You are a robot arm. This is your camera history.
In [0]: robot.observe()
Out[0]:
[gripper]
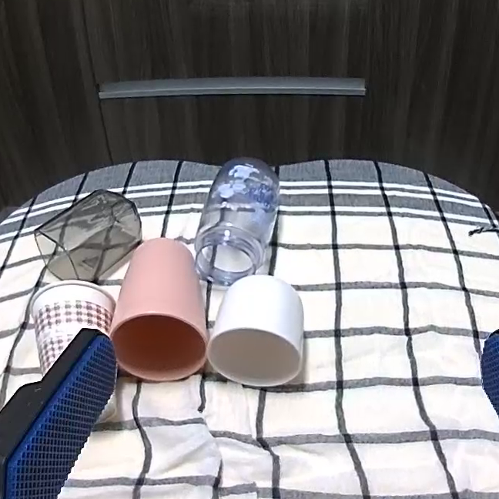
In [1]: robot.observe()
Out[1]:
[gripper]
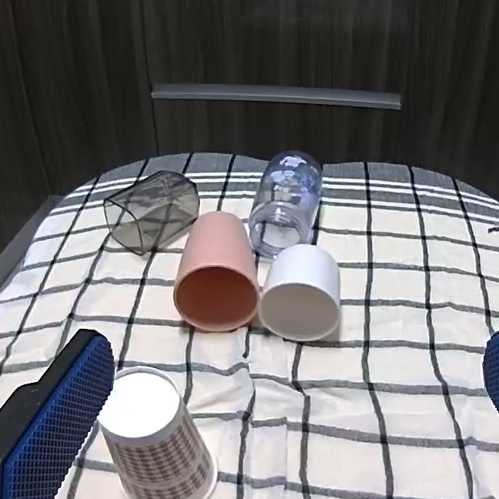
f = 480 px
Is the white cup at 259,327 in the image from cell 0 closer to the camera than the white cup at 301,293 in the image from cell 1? yes
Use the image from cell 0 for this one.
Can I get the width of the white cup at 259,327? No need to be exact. 7 centimetres
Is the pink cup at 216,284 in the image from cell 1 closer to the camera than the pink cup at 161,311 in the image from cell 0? no
